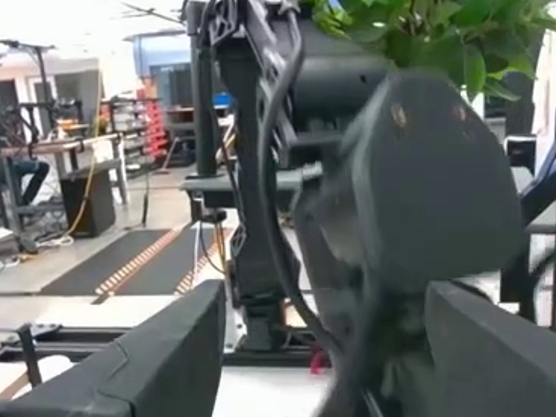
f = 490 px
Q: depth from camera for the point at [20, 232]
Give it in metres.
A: 3.980 metres
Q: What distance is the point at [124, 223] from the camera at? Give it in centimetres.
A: 447.1 centimetres
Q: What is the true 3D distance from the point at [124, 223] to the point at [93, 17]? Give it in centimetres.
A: 201.6 centimetres
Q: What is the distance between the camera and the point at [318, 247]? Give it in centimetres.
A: 23.1 centimetres
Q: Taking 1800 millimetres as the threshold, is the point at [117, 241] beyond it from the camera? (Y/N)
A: Y
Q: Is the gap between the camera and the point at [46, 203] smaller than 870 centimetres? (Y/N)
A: Y
